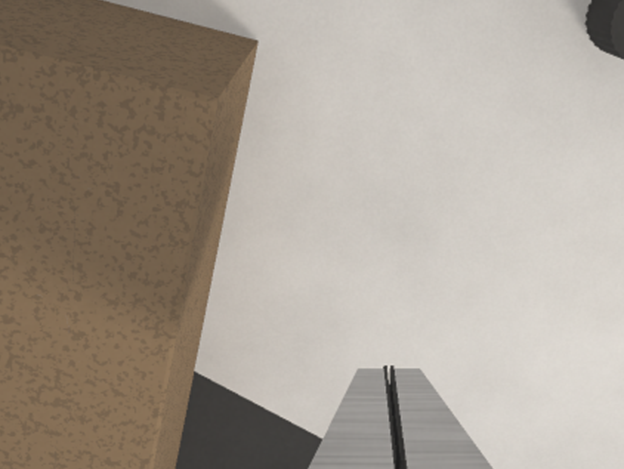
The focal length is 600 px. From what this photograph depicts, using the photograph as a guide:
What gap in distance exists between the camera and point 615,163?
17.5 centimetres

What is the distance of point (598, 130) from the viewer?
0.17 m

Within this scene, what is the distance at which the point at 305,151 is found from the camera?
0.576 feet

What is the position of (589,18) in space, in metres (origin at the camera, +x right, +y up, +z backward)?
(0.073, 0.057, -0.155)

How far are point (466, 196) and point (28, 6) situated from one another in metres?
0.12

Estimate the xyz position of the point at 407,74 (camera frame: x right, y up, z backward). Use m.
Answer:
(0.026, 0.044, -0.165)

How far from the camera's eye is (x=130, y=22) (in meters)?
0.14

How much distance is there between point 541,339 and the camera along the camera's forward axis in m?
0.20

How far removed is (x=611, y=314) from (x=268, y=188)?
0.12m

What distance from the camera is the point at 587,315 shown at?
198 millimetres

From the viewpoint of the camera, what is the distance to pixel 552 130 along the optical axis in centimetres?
17.1

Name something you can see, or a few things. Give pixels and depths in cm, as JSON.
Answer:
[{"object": "box", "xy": [34, 264], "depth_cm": 11.7}]

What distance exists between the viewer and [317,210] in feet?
0.60
